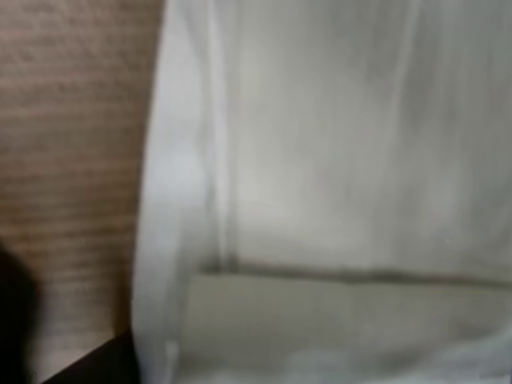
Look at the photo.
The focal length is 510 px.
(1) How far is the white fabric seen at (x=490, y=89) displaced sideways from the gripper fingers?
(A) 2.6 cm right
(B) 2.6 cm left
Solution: A
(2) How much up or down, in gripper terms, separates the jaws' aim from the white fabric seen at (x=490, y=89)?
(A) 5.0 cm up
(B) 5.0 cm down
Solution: A
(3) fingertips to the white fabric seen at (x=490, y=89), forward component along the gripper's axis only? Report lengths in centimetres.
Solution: 0.9 cm
